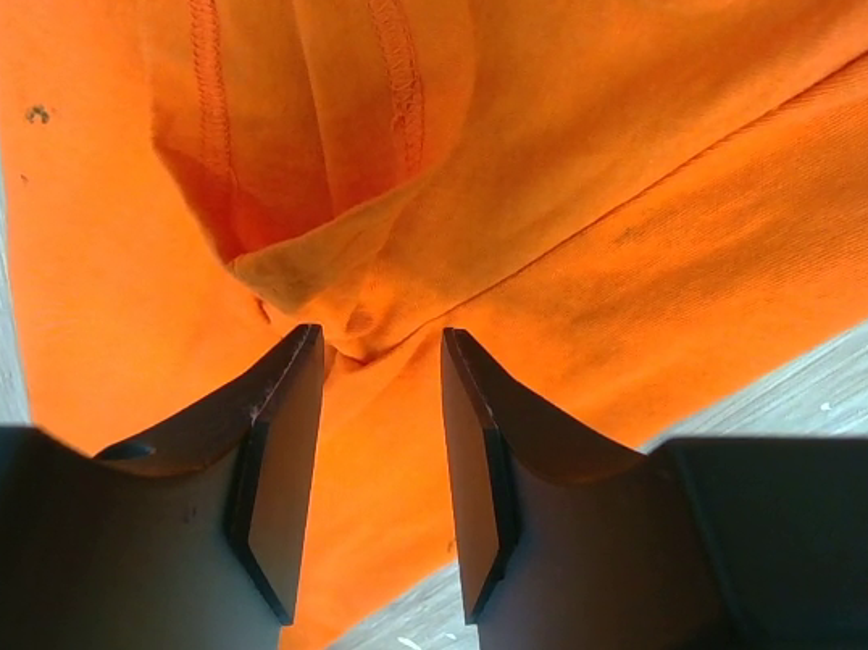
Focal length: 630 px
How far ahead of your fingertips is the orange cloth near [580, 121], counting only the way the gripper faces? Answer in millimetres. 21 millimetres more.
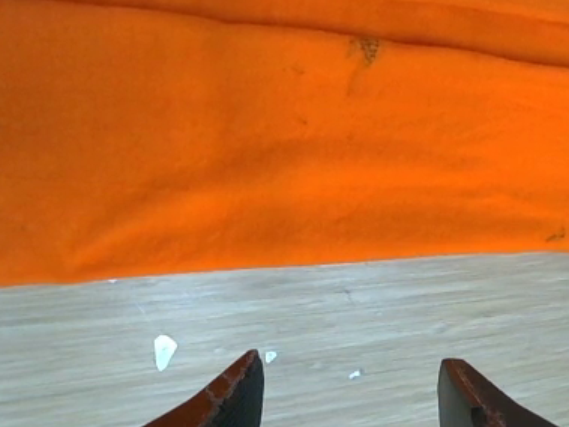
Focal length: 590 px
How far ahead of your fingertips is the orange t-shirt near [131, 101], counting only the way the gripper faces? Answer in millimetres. 103 millimetres more.
